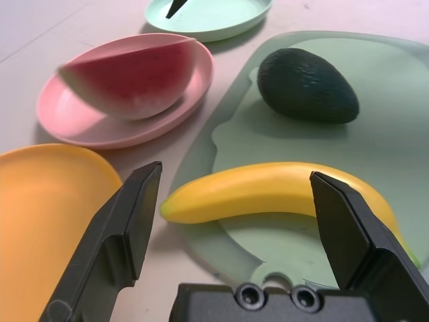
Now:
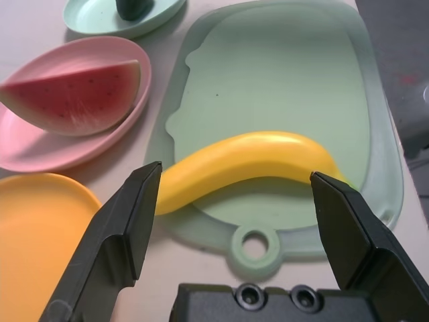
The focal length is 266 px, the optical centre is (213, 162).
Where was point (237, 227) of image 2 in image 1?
[261, 262]
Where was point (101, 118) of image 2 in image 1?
[151, 109]
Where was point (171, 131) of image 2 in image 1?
[216, 140]
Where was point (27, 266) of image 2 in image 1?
[39, 235]
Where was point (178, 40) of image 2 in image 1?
[247, 53]
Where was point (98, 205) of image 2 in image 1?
hidden
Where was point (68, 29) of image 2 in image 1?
[146, 23]
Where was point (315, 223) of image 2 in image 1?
hidden
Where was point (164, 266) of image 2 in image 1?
[170, 281]
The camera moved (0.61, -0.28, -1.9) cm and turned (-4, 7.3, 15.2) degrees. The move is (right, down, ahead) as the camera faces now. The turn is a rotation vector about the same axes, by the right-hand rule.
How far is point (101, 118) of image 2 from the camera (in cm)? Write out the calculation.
Match in image 1: (151, 109)
Lens distortion: small
With the camera's turn undone = (151, 109) rotated by (4, -7.3, -15.2) degrees = (98, 111)
Parallax in y = 111 − 118 = -7 px, too small to triangulate
Depth ≈ 26.3 cm
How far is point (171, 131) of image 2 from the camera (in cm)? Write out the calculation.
Match in image 1: (216, 140)
Lens distortion: small
With the camera's turn undone = (216, 140) rotated by (4, -7.3, -15.2) degrees = (174, 126)
Parallax in y = 126 − 131 = -5 px, too small to triangulate
Depth ≈ 26.8 cm
